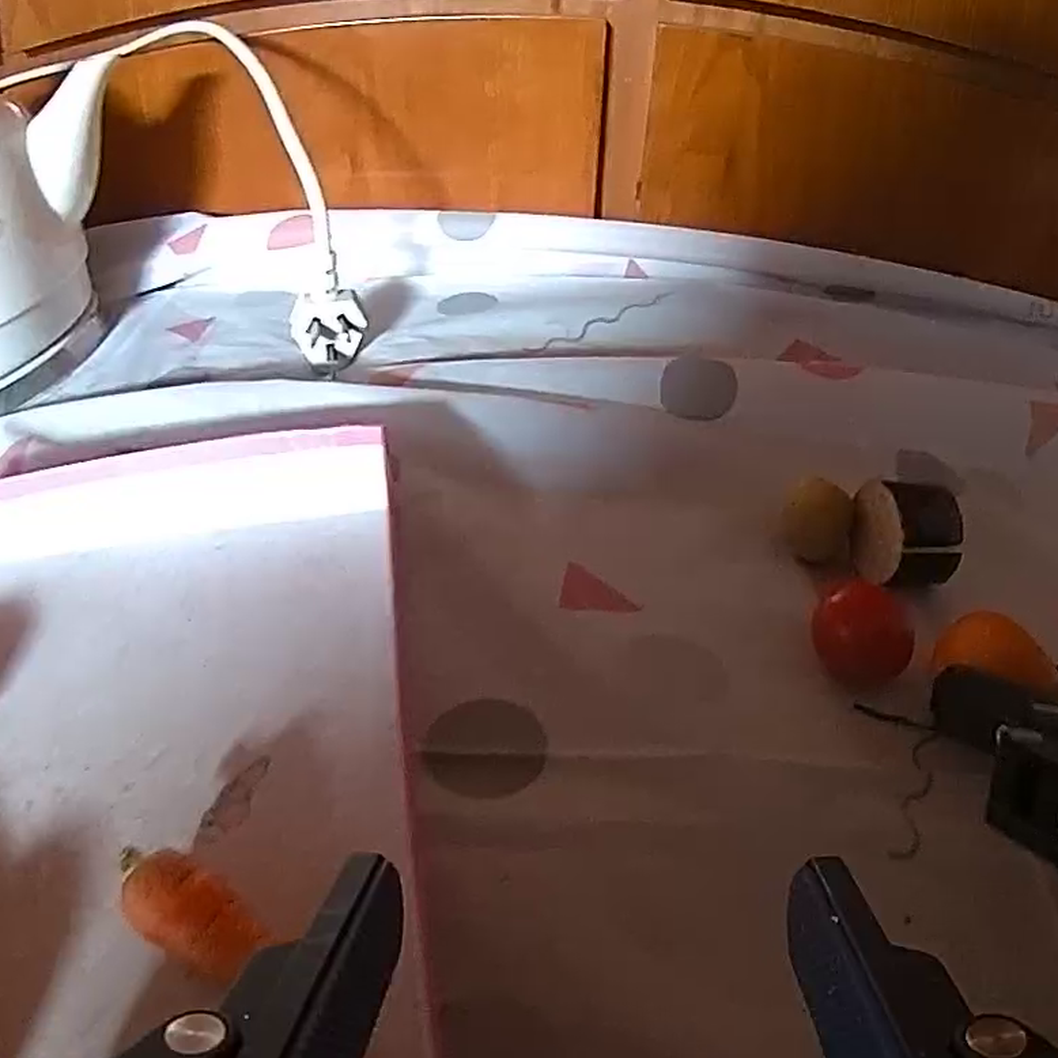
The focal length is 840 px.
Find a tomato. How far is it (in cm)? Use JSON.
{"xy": [858, 624], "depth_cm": 22.5}
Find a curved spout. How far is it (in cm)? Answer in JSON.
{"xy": [65, 133], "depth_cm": 27.2}
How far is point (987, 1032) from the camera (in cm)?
7.5
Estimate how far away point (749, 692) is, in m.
0.227
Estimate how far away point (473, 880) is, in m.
0.178
